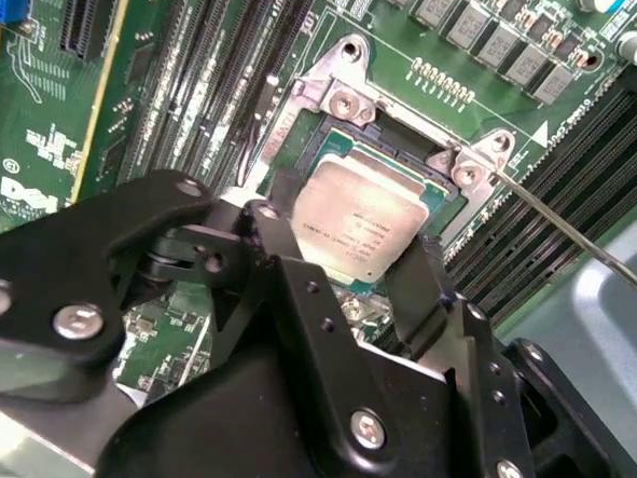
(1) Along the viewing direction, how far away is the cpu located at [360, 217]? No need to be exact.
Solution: About 0.14 m.
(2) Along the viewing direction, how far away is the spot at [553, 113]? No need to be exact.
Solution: About 0.13 m.
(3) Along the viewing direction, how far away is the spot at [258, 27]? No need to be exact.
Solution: About 0.12 m.
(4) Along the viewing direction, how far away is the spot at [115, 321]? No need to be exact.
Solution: About 0.06 m.
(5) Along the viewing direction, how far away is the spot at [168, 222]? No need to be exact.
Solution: About 0.09 m.
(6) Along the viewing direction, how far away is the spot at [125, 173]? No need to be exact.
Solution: About 0.14 m.
